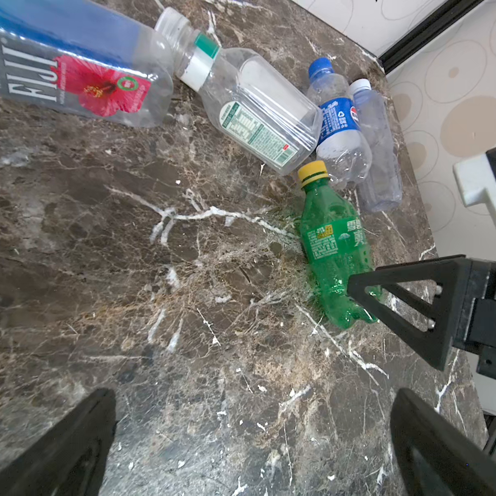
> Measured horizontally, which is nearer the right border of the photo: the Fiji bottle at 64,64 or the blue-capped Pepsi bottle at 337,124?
The blue-capped Pepsi bottle.
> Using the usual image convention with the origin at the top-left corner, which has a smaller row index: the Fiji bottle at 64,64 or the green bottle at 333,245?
The Fiji bottle.
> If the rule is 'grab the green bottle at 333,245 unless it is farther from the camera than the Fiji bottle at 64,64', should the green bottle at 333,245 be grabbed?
No.
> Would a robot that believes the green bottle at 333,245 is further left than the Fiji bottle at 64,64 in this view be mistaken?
Yes.
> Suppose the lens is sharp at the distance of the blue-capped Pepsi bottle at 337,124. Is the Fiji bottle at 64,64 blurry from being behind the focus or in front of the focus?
In front of the focus.
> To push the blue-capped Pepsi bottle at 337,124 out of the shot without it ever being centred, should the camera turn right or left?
Left.
